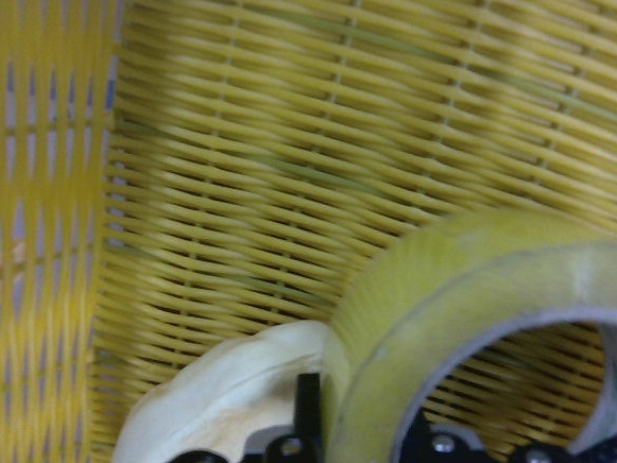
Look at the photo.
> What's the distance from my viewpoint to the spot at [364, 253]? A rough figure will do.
roughly 18 cm
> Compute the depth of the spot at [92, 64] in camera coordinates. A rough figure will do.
roughly 16 cm
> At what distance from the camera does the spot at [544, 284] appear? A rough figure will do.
roughly 11 cm
